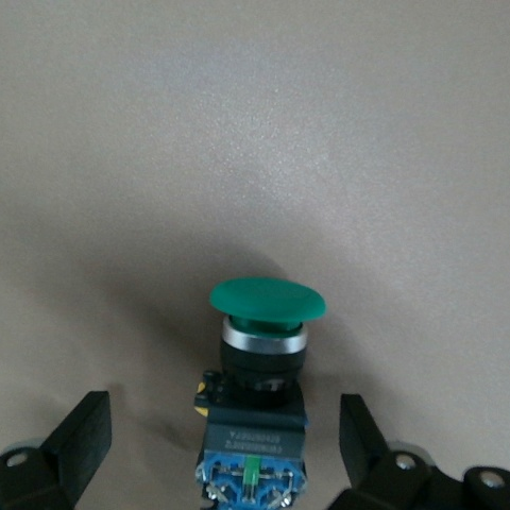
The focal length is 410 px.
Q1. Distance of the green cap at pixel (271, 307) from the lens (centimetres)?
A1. Close to 13.2 centimetres.

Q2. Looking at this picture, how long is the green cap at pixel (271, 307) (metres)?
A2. close to 0.037 metres

